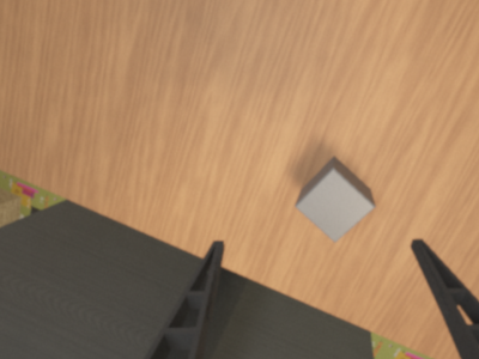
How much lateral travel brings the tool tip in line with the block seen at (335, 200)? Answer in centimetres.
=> right 3.5
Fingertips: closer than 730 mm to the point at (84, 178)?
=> Yes
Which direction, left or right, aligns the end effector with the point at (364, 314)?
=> right
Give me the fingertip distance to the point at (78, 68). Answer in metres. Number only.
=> 0.371
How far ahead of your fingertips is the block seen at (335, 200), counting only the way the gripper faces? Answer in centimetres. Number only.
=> 12.5
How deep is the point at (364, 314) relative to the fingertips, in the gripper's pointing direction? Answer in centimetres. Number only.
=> 11.7
